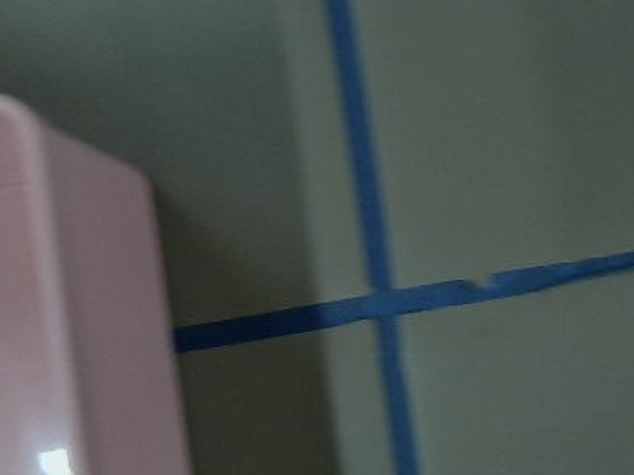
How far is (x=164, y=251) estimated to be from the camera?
0.323 m

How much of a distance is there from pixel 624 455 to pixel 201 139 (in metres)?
0.204

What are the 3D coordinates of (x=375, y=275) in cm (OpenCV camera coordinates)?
(2.3, 1.5, 30.9)

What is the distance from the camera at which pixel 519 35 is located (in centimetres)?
30.0

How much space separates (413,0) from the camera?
0.306m

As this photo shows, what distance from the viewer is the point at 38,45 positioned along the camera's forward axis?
0.331 m

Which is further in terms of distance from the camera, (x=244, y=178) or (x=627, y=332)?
(x=244, y=178)

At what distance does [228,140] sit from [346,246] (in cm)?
6.1

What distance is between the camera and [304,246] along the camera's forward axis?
12.35 inches

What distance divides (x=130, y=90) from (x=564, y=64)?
167 millimetres

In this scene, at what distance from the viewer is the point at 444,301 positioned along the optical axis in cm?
30.5

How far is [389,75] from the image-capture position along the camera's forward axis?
1.010ft

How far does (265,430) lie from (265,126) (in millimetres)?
119

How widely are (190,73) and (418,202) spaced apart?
10.2 centimetres

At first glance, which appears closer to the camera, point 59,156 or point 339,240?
point 59,156

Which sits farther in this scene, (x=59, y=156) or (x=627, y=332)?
(x=627, y=332)

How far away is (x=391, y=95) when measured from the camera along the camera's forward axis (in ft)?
1.010

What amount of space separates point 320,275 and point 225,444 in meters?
0.078

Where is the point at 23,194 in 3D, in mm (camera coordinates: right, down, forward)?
(-115, -17, 328)

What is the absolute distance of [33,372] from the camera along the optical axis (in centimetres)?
32.8

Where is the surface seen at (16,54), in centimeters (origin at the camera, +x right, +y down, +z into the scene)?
(-11.8, -7.2, 33.2)
